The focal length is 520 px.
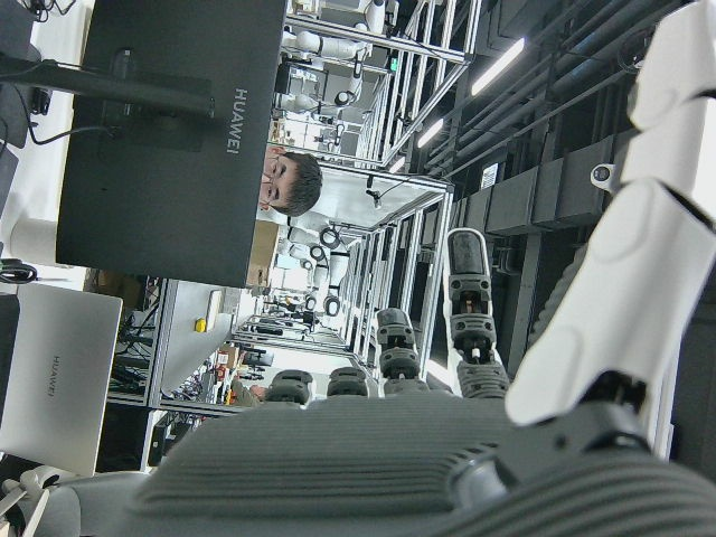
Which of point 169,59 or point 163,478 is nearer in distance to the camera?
point 163,478

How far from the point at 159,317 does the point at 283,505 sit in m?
2.079

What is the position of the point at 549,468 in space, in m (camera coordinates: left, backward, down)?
(-0.034, -0.094, 0.035)

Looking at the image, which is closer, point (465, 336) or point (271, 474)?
point (271, 474)

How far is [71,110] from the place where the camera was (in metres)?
0.985

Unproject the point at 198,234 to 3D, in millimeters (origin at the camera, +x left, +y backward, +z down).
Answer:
(252, -815, -60)

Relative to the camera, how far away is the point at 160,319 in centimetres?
202.9

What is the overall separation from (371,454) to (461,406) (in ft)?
0.093

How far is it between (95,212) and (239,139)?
255mm

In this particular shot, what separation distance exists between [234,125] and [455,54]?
1606 millimetres

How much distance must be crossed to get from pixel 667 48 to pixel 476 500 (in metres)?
0.166

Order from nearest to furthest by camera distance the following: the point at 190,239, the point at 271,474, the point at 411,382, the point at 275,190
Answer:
the point at 271,474, the point at 411,382, the point at 190,239, the point at 275,190

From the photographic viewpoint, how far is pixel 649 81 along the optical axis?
0.606 feet

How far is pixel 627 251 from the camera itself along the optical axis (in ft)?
0.394

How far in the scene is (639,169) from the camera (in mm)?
131

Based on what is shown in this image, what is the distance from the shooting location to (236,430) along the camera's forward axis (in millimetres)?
116

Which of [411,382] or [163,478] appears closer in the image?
[163,478]

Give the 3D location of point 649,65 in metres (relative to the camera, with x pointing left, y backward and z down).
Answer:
(-0.109, -0.194, -0.078)

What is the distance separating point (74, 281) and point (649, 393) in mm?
1209

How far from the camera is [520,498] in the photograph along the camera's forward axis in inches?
3.53

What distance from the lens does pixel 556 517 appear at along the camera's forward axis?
0.087 m

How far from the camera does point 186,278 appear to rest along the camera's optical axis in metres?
0.815

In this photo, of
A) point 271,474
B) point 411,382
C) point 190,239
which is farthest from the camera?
point 190,239
